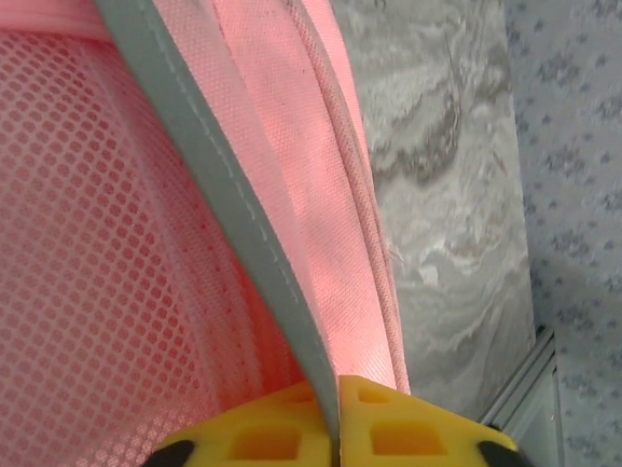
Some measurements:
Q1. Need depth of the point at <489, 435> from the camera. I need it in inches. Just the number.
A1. 2.5

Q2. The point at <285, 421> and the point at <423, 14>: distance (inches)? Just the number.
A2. 15.3

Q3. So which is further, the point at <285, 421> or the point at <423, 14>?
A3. point at <423, 14>

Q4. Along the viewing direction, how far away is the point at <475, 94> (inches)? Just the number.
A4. 17.2

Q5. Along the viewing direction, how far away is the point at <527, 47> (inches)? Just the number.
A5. 20.6

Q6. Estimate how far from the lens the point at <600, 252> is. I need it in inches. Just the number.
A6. 21.2

